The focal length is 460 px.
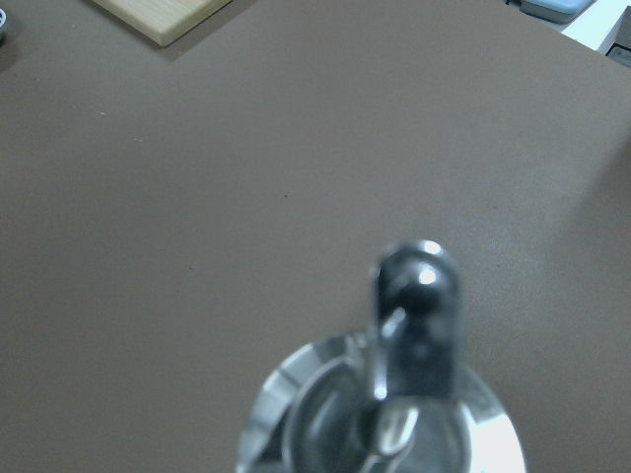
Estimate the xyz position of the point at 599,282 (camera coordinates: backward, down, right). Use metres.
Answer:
(-0.348, 0.036, 0.217)

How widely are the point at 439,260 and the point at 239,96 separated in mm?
235

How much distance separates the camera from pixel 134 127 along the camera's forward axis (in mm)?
403

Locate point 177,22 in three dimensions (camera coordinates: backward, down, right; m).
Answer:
(-0.446, -0.209, -0.136)

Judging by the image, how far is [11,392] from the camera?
11.74 inches

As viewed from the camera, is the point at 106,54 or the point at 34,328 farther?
the point at 106,54

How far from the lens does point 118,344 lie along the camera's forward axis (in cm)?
31.5

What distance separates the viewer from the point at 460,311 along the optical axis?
0.33 meters

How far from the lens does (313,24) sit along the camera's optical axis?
47.4 cm

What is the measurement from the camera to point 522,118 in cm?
42.2

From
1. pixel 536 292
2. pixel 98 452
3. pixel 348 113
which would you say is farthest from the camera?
pixel 348 113

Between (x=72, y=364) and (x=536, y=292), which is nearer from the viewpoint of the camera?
(x=72, y=364)

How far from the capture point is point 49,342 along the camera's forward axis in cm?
31.4

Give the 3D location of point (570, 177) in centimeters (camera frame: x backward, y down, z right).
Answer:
(-39.3, -4.9, 21.9)

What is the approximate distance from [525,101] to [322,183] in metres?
0.22

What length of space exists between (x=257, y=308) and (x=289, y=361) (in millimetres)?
46

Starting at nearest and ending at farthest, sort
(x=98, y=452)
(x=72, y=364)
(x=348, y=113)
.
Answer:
(x=98, y=452), (x=72, y=364), (x=348, y=113)

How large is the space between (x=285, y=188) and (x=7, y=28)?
0.34 metres

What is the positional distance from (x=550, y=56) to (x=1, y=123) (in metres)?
0.53

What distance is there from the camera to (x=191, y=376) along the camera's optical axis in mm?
306

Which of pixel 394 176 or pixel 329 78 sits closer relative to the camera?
pixel 394 176

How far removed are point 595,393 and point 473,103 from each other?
0.26 m

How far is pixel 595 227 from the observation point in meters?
0.37
